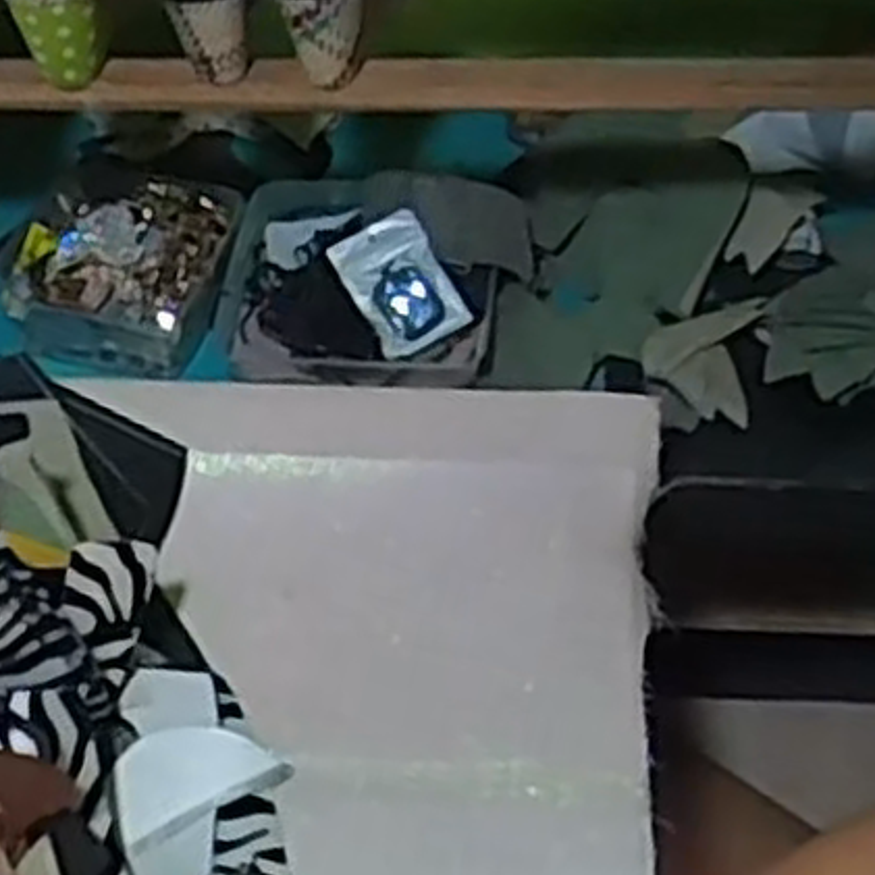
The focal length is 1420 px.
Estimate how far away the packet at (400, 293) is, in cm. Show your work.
Opposite edges: (364, 226), (435, 346)
Physical size: about 10.2 cm
Size in the image = sqrt((435 - 364)^2 + (346 - 226)^2) = 139 px
Distance from the camera = focal length * physical size / size in the image = 1420 * 10.2 / 139 = 104.2 cm
